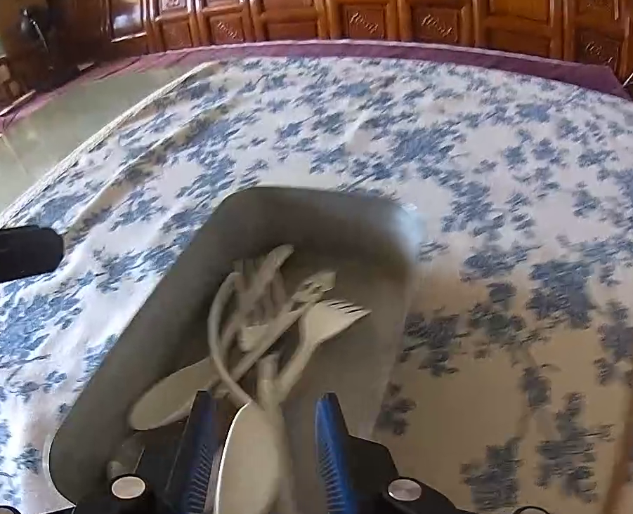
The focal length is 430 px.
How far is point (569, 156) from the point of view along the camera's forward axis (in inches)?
15.13

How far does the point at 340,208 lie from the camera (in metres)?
0.26

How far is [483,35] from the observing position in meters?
1.07

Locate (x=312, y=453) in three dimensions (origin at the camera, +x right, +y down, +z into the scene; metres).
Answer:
(0.000, 0.093, 0.191)

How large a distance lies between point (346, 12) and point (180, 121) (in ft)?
3.05

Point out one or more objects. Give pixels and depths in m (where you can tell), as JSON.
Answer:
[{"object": "brown chopstick", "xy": [629, 432]}, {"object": "white ladle-style spoon", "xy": [243, 472], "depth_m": 0.162}]

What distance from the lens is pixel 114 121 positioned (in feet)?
1.86

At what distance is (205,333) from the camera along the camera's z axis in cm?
25.2

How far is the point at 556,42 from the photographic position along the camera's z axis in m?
0.99

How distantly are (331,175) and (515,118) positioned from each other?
0.25 meters

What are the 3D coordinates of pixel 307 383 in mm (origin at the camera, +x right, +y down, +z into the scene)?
(-4, 67, 222)

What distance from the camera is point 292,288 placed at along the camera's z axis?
27.2 centimetres

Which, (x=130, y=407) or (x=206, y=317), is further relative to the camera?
(x=206, y=317)

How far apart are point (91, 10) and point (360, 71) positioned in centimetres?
159.6

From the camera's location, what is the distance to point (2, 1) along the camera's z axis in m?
1.26

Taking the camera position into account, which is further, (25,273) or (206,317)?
(206,317)

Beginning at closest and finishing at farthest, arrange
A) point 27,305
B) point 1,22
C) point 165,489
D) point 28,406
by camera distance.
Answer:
point 165,489
point 28,406
point 27,305
point 1,22

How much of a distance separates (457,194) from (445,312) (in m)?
0.13
